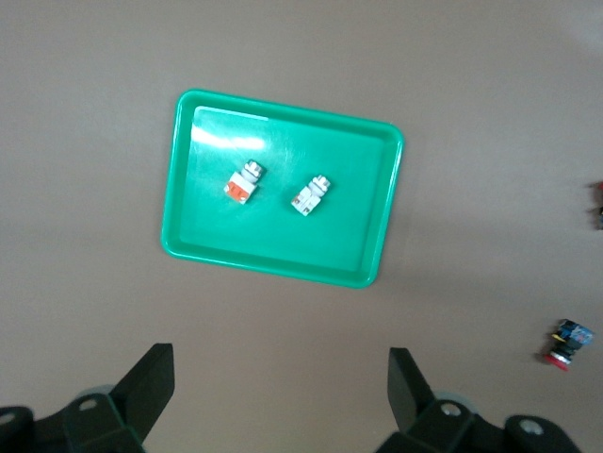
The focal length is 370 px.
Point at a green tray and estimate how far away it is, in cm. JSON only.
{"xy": [332, 245], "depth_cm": 58.7}
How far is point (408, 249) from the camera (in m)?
0.59
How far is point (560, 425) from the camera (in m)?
0.64
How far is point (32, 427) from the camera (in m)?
0.10
